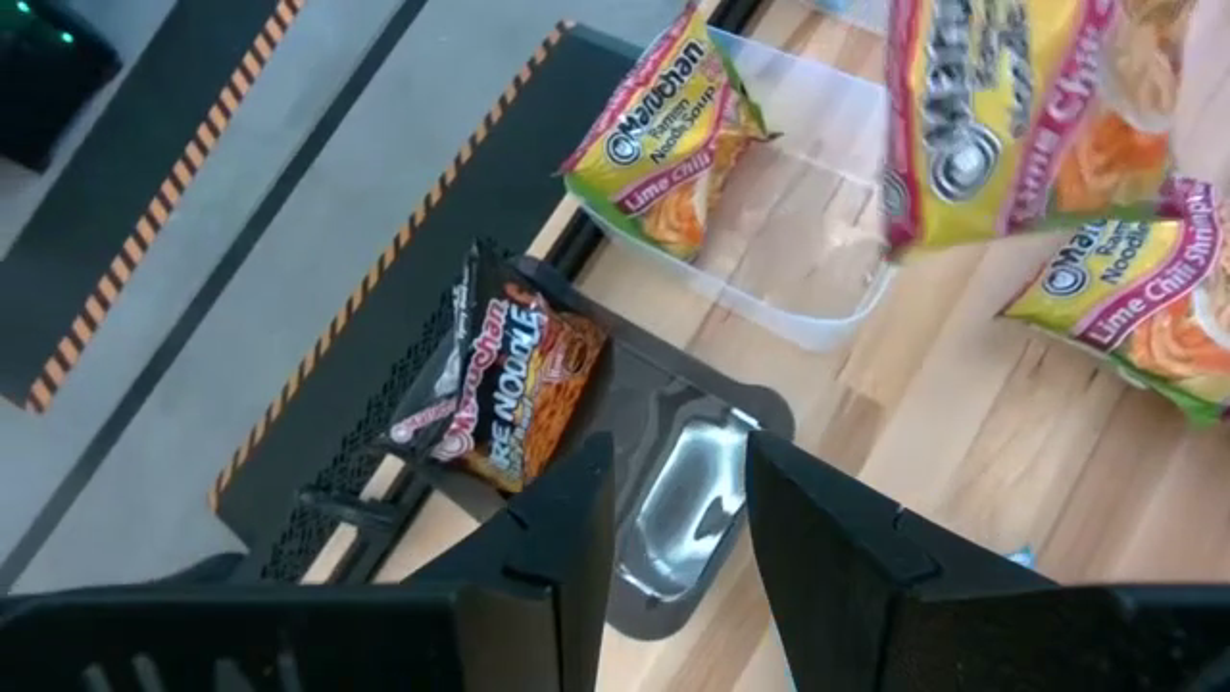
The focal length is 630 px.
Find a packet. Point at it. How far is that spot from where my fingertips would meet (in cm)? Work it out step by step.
Where the fingertips would meet: pixel (677, 460), depth: about 11.0 cm
Packet: pixel (677, 127), depth: about 36.0 cm
Ahead = object depth - fingertip depth = 36.0 - 11.0 = 25.0 cm
Right of the fingertips: about 2.3 cm
Down from the fingertips: about -14.9 cm
Distance = sqrt(ahead^2 + right^2 + down^2) = sqrt(25.0^2 + 2.3^2 + (-14.9)^2) = 29.2 cm
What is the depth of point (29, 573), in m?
1.48
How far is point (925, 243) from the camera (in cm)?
19.6
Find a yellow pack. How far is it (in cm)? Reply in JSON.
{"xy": [1129, 295], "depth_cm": 31.7}
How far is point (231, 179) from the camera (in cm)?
169.9
